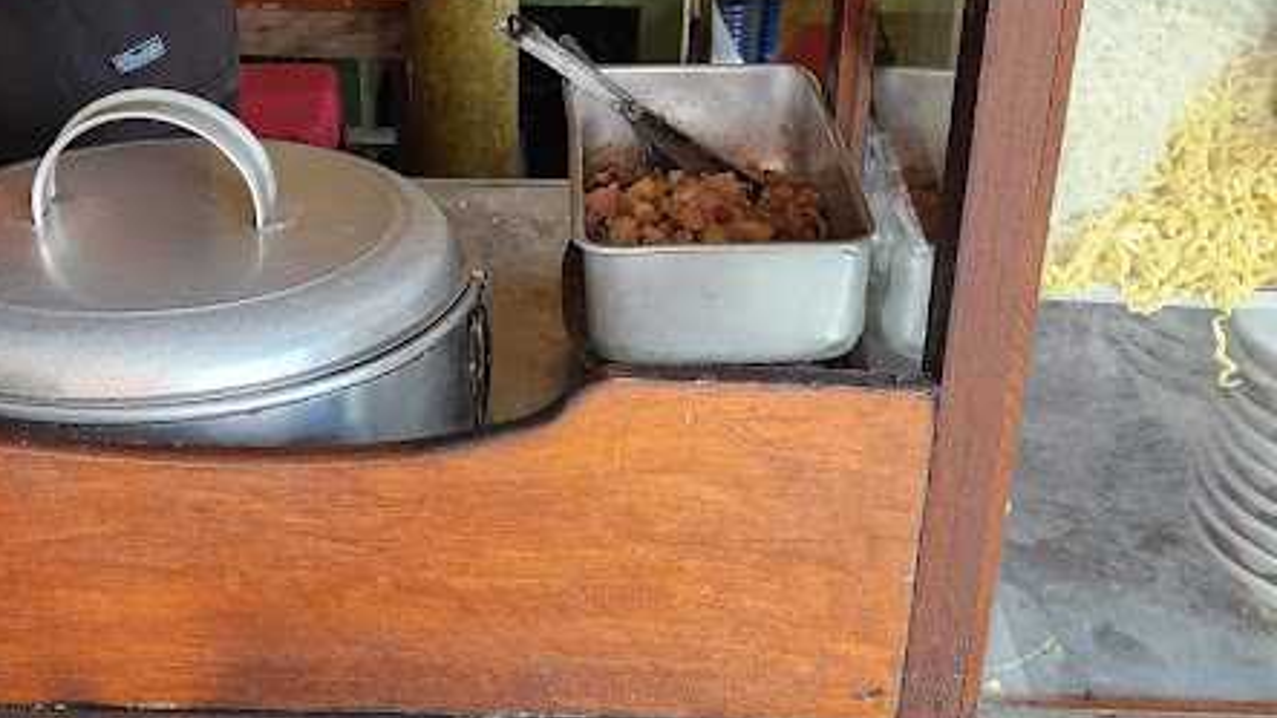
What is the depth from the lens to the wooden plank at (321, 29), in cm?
414.8
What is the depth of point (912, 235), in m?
1.19
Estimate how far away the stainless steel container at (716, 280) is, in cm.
110.4
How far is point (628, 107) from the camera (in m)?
1.39
